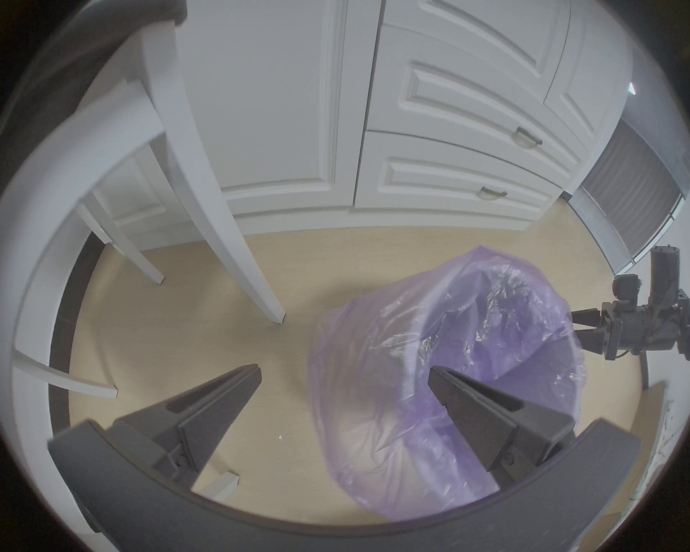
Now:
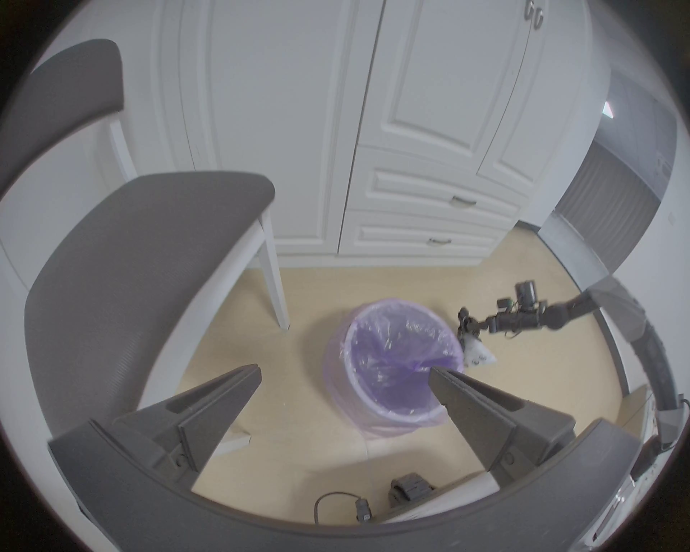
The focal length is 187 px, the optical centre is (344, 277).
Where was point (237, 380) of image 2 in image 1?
on the gripper
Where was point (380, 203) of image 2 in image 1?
[420, 123]
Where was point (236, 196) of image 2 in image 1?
out of view
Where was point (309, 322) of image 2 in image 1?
[315, 310]
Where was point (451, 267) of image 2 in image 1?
[497, 231]
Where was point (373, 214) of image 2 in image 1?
[409, 141]
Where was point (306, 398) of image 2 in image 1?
[314, 428]
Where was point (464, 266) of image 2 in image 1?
[510, 231]
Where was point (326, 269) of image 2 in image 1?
[337, 231]
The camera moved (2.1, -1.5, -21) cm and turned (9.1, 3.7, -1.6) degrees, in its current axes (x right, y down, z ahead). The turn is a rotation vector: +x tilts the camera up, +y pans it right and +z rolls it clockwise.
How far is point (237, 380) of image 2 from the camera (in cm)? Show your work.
Match in image 1: it moves with the camera, so can't triangulate
Depth by eye ≈ 7.2 cm
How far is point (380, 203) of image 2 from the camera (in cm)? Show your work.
Match in image 1: (420, 123)
Lens distortion: too large to triangulate
Depth by eye ≈ 52.6 cm
